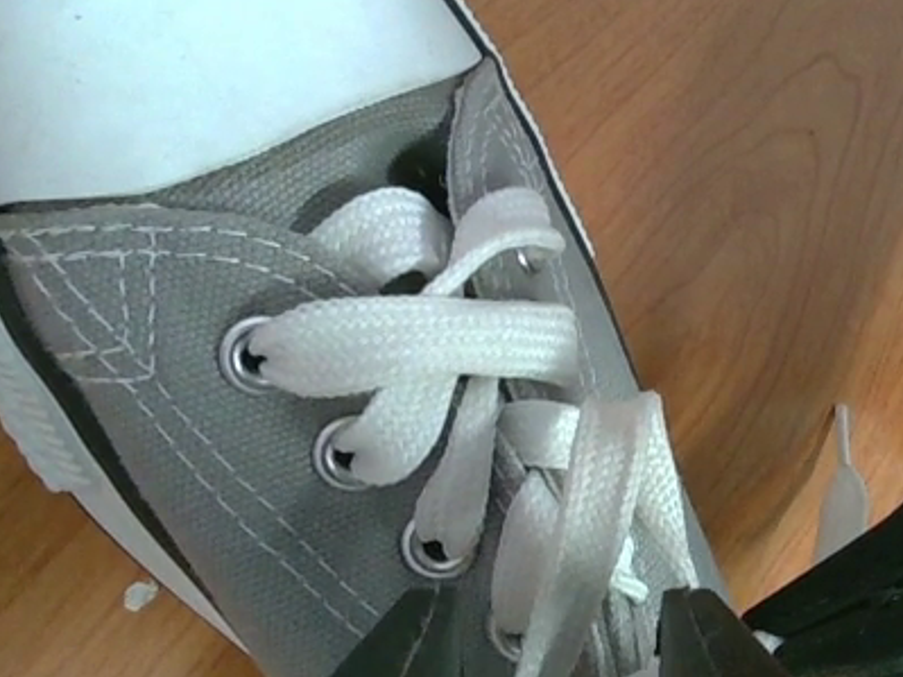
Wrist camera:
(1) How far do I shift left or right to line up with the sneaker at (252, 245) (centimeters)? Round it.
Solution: left by 4 centimeters
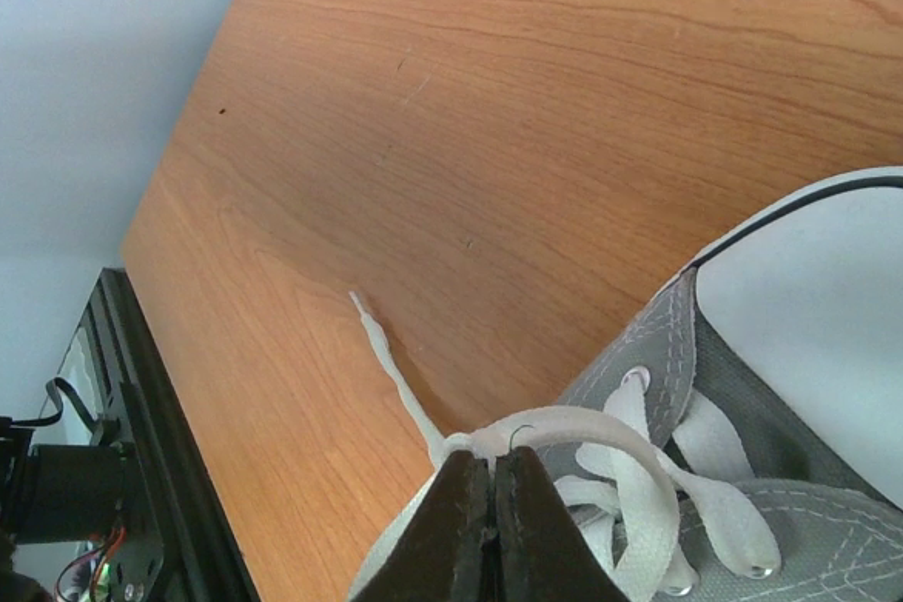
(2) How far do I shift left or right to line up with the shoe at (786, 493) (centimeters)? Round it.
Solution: right by 6 centimeters
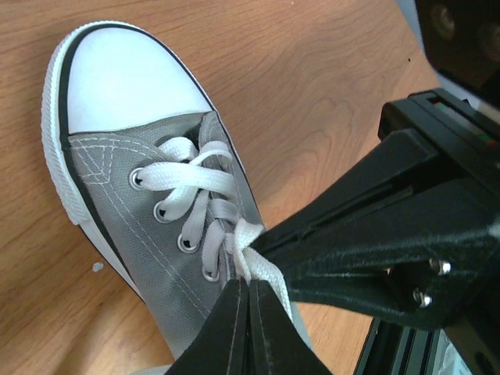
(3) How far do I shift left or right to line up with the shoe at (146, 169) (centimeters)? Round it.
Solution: left by 4 centimeters
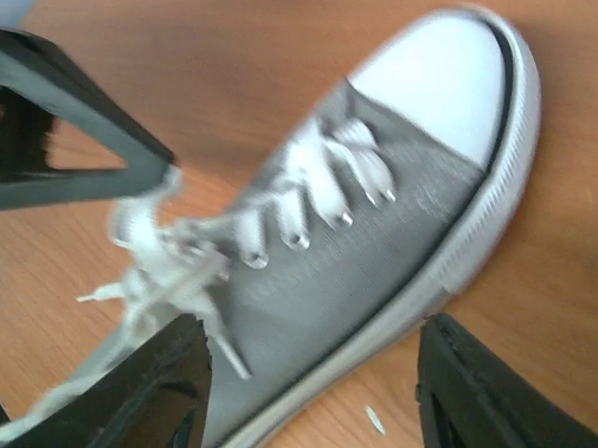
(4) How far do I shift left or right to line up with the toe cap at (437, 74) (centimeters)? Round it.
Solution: right by 4 centimeters
